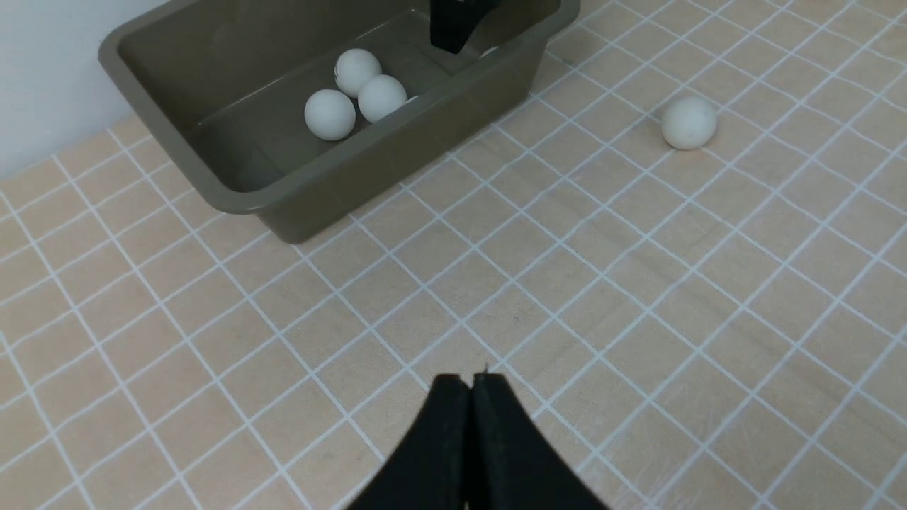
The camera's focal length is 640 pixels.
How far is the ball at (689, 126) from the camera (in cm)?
46.8
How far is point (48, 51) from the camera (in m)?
0.495
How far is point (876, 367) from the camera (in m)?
0.393
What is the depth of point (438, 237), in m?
0.468
